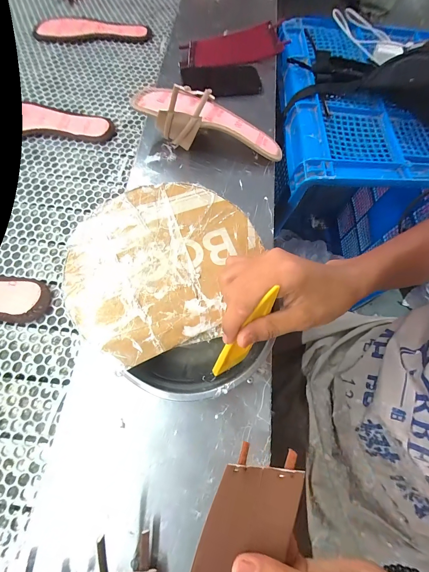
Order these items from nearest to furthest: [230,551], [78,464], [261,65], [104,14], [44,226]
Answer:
[230,551], [78,464], [44,226], [261,65], [104,14]

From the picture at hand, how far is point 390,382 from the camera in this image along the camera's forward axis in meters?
0.309

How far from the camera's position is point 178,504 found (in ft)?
0.895

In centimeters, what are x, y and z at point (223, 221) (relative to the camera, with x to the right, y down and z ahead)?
(1.1, -7.9, 31.7)

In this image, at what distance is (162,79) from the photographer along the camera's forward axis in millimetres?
542

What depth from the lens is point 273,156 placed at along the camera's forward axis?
1.415ft

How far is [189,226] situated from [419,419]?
0.330 meters

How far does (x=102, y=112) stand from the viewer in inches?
20.09

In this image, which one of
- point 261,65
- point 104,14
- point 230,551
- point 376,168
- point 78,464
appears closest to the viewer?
point 230,551

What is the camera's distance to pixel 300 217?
4.199ft

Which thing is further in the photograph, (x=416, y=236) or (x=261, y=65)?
(x=261, y=65)

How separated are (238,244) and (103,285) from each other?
0.160 metres

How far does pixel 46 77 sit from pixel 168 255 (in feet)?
1.780

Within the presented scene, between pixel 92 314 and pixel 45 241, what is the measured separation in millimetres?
211

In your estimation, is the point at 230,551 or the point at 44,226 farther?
the point at 44,226

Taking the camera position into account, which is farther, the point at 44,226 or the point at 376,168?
the point at 376,168

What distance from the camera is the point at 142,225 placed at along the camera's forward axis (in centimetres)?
31.1

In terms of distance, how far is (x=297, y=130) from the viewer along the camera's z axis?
502 mm

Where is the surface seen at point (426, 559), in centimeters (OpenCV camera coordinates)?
(25.2, 32.5, 30.7)

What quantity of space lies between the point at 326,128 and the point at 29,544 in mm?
760

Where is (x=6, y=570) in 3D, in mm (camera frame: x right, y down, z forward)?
(-214, 294, 267)

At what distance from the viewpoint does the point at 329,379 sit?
1.350 ft

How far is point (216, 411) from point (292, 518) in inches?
5.25
